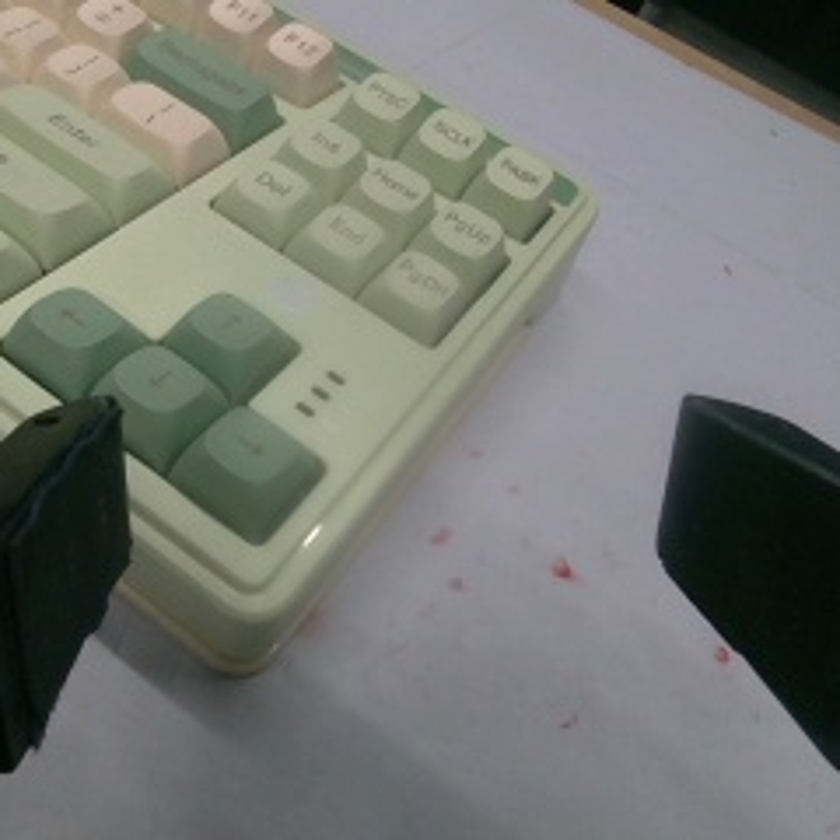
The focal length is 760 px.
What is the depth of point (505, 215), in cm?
17.9
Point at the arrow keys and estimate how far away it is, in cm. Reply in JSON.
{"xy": [166, 400], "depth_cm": 12.2}
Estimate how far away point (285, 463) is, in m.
0.122
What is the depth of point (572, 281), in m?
0.229
